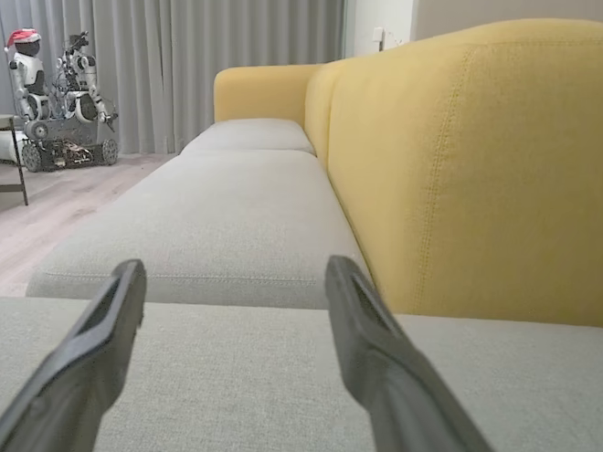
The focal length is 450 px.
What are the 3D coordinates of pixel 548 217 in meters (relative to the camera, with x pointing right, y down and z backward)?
(0.291, -0.009, -0.586)

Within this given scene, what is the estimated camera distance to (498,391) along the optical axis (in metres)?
0.37

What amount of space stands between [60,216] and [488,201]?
1.99 metres

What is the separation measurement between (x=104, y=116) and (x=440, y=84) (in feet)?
10.64

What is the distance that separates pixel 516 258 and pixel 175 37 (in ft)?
11.77

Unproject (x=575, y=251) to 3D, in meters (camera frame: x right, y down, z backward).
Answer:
(0.330, 0.032, -0.601)

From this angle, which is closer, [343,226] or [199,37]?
[343,226]

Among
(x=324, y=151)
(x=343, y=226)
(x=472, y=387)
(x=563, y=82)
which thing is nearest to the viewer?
(x=472, y=387)

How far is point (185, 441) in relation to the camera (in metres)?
0.29

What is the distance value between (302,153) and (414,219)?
1.06 meters

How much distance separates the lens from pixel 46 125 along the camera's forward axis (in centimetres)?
312.4

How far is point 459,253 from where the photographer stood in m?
0.60

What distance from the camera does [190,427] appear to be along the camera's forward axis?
0.992 feet

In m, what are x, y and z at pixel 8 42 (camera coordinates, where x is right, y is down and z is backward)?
(-2.277, -1.449, -3.222)

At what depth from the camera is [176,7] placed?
11.497ft

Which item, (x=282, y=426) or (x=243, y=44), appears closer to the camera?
(x=282, y=426)

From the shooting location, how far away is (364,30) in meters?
2.71

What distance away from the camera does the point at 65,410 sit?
0.07m

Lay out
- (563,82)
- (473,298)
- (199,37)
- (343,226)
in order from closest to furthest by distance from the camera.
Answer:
(563,82)
(473,298)
(343,226)
(199,37)

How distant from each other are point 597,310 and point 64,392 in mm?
705

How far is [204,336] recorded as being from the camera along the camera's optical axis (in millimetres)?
425

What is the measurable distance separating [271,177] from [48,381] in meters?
1.10

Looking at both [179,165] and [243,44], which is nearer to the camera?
[179,165]
